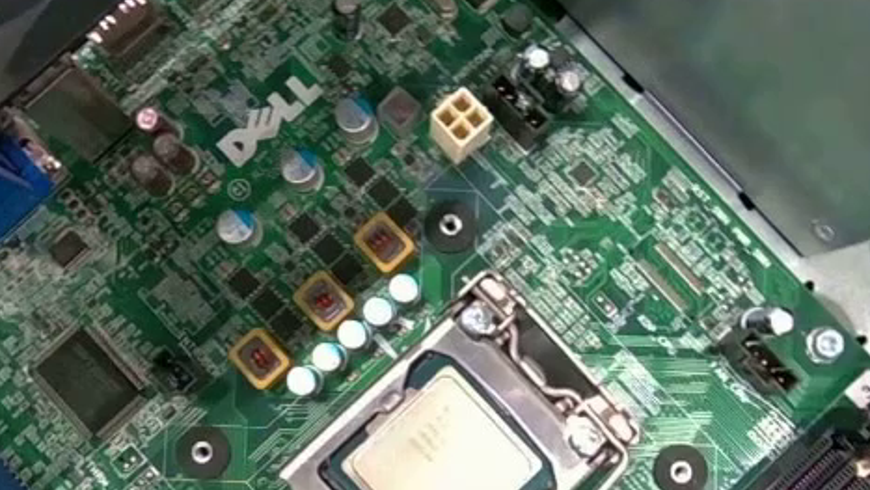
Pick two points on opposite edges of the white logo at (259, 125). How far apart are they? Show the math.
True size ~ 2.4 cm
Edge pixels: (227, 155), (304, 85)
Apparent size = sqrt((304 - 227)**2 + (155 - 85)**2) = 104 px
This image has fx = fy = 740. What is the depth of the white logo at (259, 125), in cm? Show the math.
Distance from the camera = focal length * true size / apparent size = 740 * 2.4 / 104 = 17.1 cm
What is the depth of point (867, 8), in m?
0.112
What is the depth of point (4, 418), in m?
0.164
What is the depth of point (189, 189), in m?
0.169
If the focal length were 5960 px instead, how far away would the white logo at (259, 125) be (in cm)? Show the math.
Distance from the camera = focal length * true size / apparent size = 5960 * 2.4 / 104 = 137.5 cm
